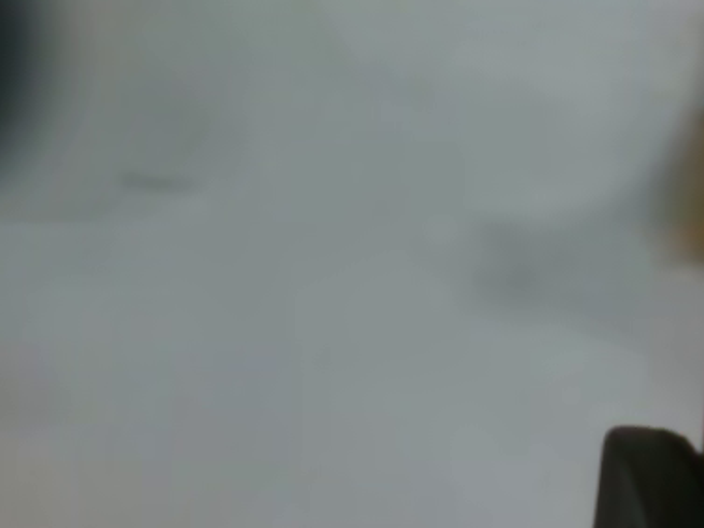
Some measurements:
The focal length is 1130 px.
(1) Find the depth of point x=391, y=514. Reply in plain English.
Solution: The camera sees point x=391, y=514 at a depth of 294 mm.
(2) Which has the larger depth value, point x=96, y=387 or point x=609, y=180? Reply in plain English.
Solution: Of point x=96, y=387 and point x=609, y=180, the camera is farther from point x=96, y=387.
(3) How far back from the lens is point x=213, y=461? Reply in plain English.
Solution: From the viewpoint of this photo, point x=213, y=461 is 302 mm away.
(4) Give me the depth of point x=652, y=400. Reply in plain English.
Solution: From where the picture was taken, point x=652, y=400 is about 270 mm away.
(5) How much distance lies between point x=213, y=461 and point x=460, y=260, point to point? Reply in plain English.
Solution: The straight-line distance between point x=213, y=461 and point x=460, y=260 is 87 mm.
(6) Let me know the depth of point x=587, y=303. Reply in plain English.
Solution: From the lens, point x=587, y=303 is about 268 mm away.
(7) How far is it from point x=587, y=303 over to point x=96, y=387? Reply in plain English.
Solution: As the crow flies, point x=587, y=303 to point x=96, y=387 is 130 mm.
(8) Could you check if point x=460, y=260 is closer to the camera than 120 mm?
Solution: No.
